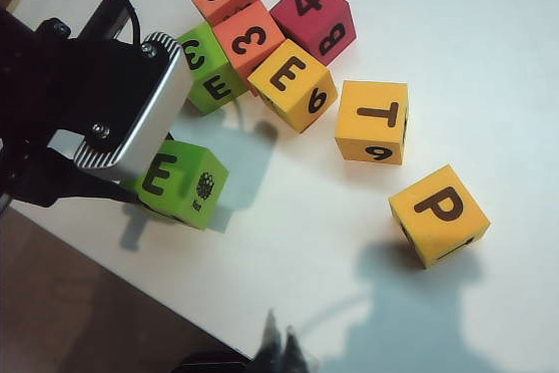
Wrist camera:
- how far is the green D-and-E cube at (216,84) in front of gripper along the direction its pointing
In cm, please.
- 32.2 cm
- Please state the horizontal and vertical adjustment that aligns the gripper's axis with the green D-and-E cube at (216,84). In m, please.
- Left by 0.094 m, down by 0.068 m
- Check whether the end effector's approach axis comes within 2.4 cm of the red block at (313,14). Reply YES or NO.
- YES
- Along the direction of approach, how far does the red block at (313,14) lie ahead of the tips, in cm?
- 33.7 cm
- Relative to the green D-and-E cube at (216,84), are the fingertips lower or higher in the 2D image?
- Lower
